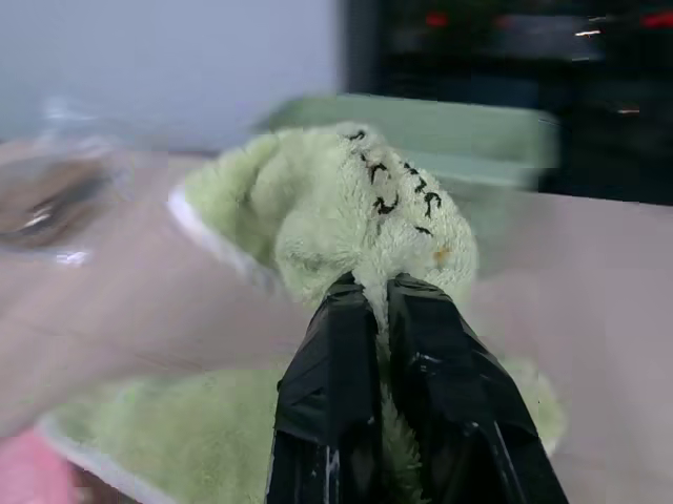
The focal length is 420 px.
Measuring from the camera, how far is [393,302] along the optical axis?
0.258 ft

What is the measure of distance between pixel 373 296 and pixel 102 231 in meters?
0.502

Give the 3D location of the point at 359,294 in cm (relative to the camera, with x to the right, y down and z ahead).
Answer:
(0.5, 0.8, 8.1)

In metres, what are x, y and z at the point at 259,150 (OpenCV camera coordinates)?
(-0.023, -0.032, 0.131)

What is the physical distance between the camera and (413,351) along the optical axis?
0.064 m

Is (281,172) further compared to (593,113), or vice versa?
(593,113)

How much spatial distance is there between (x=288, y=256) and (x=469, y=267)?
0.170 ft

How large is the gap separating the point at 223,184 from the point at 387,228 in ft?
0.186

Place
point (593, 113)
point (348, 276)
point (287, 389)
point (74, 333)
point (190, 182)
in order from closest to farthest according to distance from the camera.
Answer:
point (287, 389), point (348, 276), point (190, 182), point (74, 333), point (593, 113)

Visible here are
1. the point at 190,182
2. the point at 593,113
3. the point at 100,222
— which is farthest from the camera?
the point at 593,113

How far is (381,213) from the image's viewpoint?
0.349 ft

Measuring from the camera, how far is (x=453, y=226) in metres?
0.116

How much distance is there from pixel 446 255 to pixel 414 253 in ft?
0.042

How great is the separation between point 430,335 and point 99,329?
0.410 m

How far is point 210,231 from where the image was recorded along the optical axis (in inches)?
5.18

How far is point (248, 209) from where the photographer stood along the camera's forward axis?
0.431 feet

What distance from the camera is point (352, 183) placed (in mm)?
108

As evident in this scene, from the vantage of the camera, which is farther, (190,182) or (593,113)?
(593,113)

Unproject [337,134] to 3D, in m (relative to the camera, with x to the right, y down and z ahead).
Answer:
(0.001, -0.034, 0.121)

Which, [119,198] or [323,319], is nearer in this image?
[323,319]

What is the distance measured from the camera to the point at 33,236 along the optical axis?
0.476 meters

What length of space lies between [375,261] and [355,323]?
34 millimetres

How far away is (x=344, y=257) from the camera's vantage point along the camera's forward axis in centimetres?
10.3
